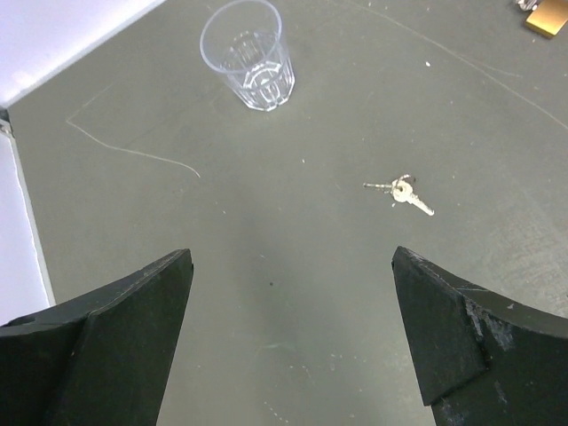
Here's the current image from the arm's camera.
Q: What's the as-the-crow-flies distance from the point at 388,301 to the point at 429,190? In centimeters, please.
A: 11.6
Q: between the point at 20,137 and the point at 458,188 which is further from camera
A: point at 20,137
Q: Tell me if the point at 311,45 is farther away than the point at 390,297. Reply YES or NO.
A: YES.
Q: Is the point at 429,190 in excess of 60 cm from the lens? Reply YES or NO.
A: NO.
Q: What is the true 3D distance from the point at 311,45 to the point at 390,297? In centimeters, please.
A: 30.1
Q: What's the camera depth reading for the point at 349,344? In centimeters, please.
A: 32.7
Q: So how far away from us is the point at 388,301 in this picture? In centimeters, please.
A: 32.7
